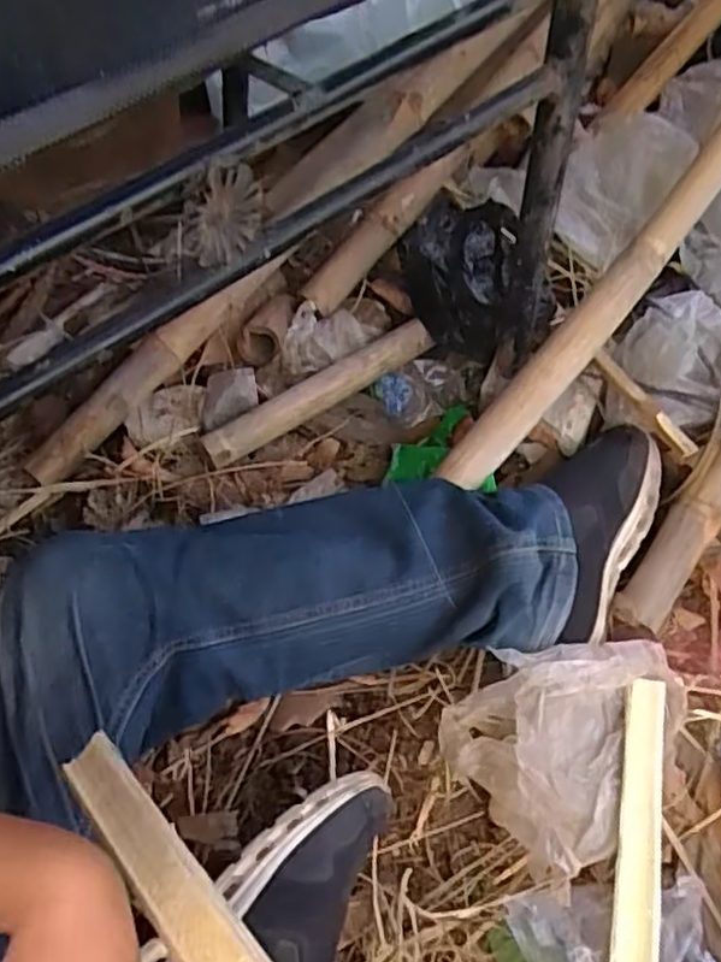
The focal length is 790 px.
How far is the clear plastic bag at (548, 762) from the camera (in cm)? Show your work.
Edges: (439, 723), (684, 723)
Actual size ≈ 19.2 cm
Size in pixels = 684 − 439 = 245 px
Depth = focal length × actual size ÷ size in pixels = 790 × 19.2 ÷ 245 = 61.9 cm
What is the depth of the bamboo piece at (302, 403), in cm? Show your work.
Edges: (208, 456), (427, 333)
Actual size ≈ 26.3 cm
Size in pixels = √((427 − 208)² + (456 − 333)²) = 251 px
Depth = focal length × actual size ÷ size in pixels = 790 × 26.3 ÷ 251 = 82.8 cm
